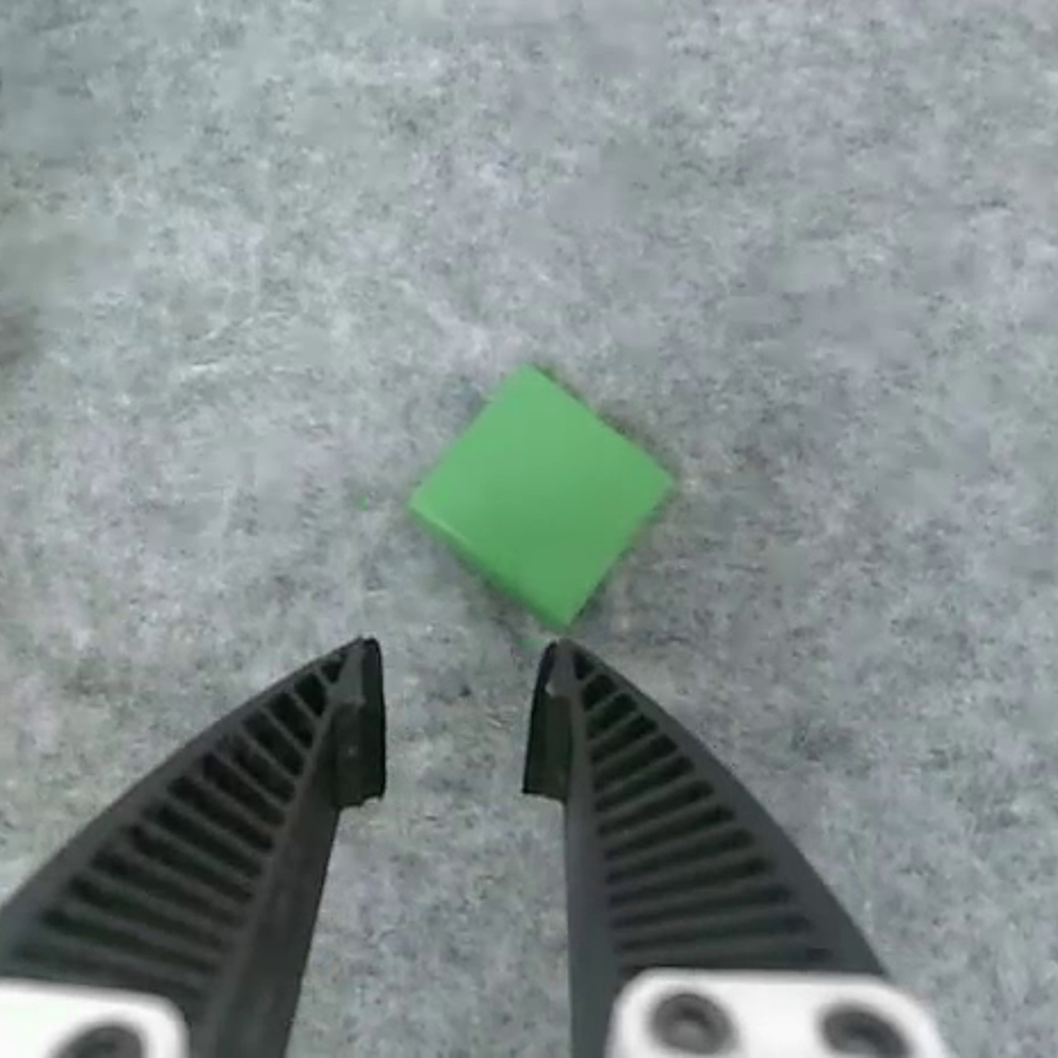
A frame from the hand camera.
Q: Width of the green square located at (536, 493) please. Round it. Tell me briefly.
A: My estimate is 4 cm.
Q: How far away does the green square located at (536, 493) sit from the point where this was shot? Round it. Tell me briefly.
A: It's roughly 19 cm from the lens.
